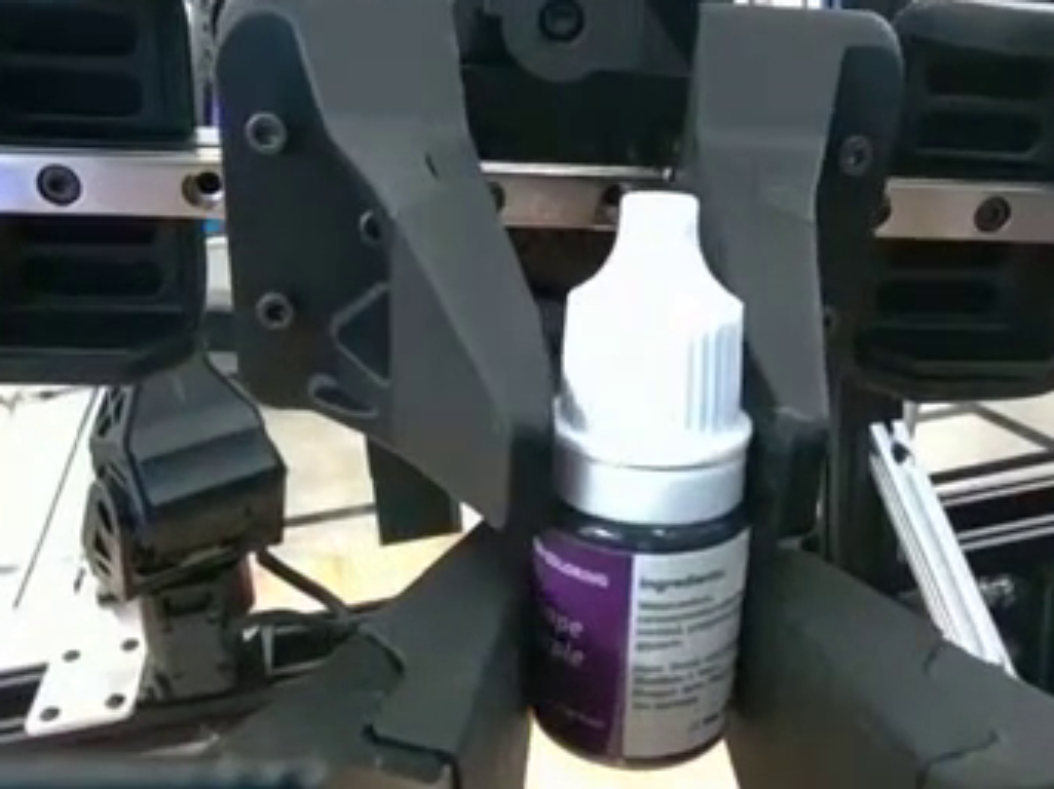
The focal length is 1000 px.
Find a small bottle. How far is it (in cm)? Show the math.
Pixel: (639, 553)
Endpoints: (635, 766), (650, 193)
Span in pixels = √((650 − 635)² + (766 − 193)²) = 573 px
Physical span ≈ 4.9 cm
Depth = focal length × physical span / span in pixels = 1000 × 4.9 / 573 = 8.6 cm
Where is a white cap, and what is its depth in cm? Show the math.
Pixel: (654, 429)
Endpoints: (653, 192), (653, 522)
Span in pixels = 522 − 192 = 330 px
Physical span ≈ 2.7 cm
Depth = focal length × physical span / span in pixels = 1000 × 2.7 / 330 = 8.2 cm
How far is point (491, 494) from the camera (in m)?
0.084
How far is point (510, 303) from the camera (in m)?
0.094
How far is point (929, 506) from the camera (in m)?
0.531
